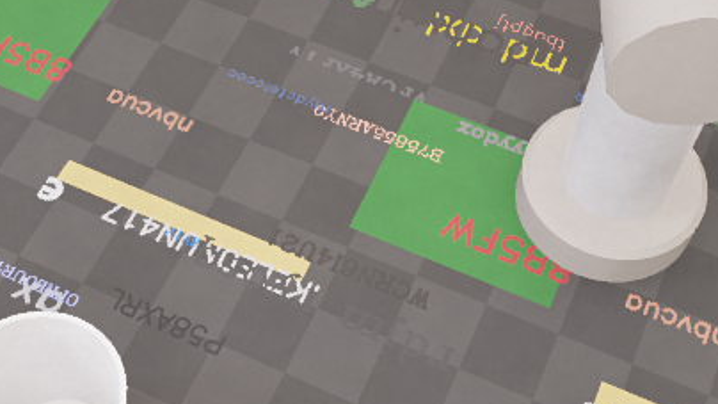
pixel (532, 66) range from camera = 30.7 inches
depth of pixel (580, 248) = 26.7 inches
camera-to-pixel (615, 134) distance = 24.4 inches
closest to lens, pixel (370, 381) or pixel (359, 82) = Pixel (370, 381)
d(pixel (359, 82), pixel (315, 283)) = 5.7 inches
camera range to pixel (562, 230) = 26.8 inches
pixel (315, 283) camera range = 27.4 inches
